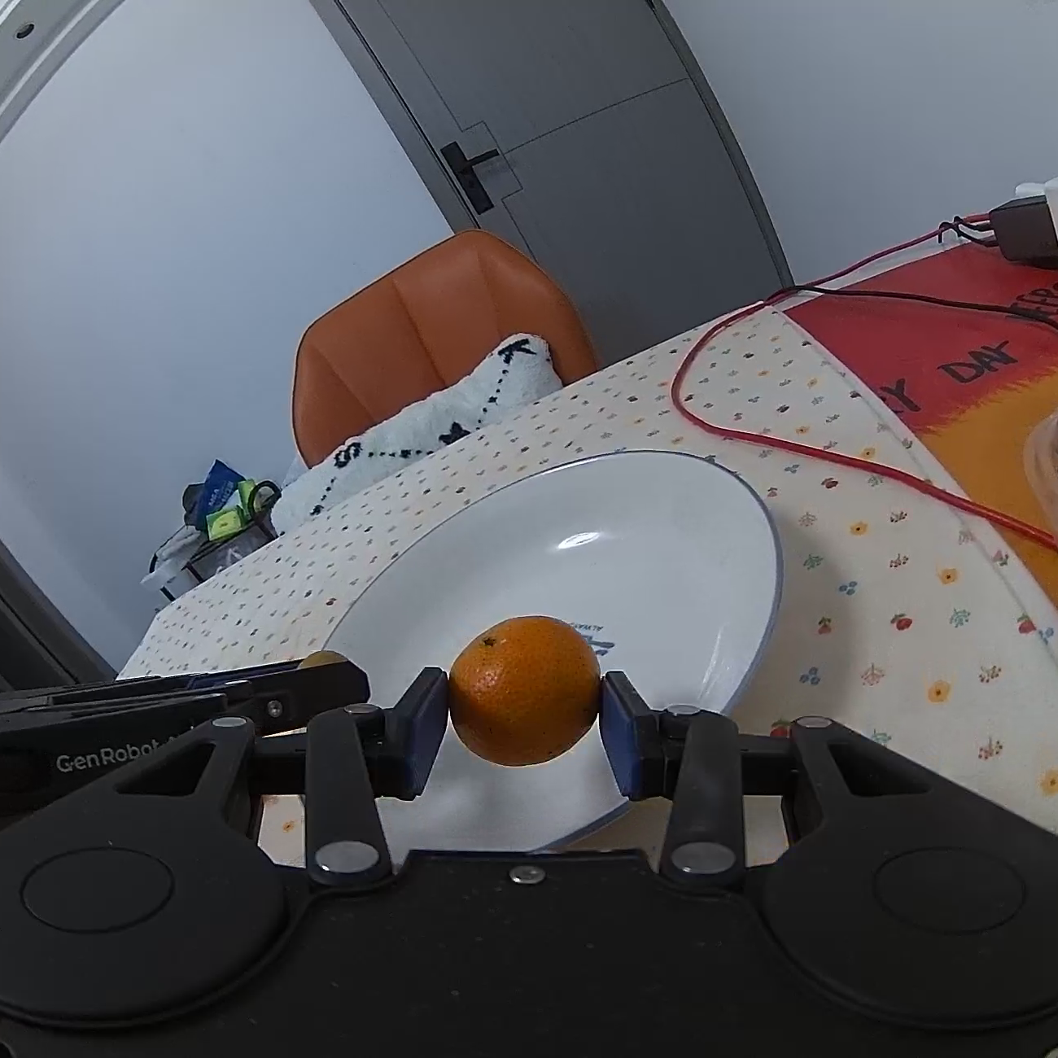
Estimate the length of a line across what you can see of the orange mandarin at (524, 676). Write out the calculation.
Physical size ≈ 3.5 cm
Endpoints: (521, 617), (530, 765)
Size in pixels = √((530 − 521)² + (765 − 617)²) = 148 px
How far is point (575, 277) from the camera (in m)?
1.720
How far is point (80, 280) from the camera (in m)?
1.626
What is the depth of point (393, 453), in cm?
84.3
